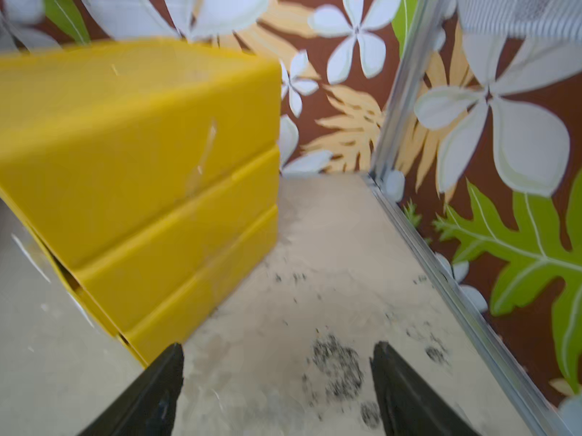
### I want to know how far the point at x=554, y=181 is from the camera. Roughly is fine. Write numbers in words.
Two hundred seventy-one millimetres.

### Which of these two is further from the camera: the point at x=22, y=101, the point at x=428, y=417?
The point at x=22, y=101.

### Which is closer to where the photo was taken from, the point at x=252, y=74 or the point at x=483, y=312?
The point at x=252, y=74.

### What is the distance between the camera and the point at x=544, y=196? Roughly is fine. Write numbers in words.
Two hundred eighty millimetres.

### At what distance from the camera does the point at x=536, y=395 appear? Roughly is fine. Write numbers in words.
Two hundred ninety-one millimetres.

